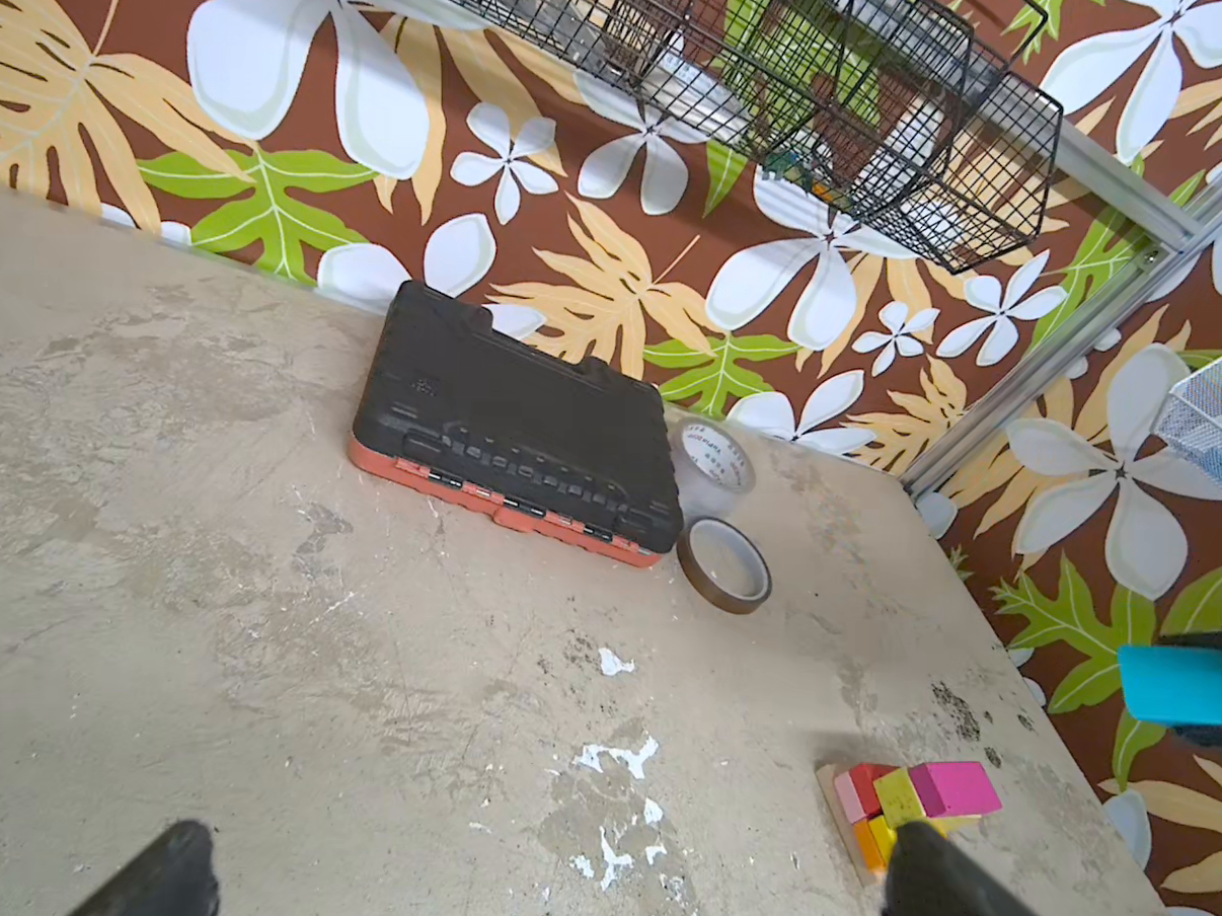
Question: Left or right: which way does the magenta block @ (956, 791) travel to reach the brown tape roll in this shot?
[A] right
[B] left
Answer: [B] left

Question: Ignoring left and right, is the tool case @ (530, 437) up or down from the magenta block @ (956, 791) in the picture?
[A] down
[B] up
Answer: [B] up

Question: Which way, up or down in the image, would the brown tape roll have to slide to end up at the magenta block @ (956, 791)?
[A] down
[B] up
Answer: [A] down

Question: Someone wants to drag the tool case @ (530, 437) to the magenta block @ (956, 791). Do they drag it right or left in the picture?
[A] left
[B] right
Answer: [B] right

